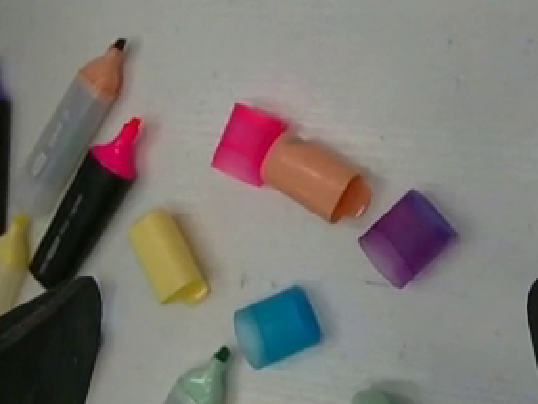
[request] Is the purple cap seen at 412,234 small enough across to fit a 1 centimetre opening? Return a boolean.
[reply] False
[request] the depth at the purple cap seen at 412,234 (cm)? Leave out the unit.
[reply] 28.1
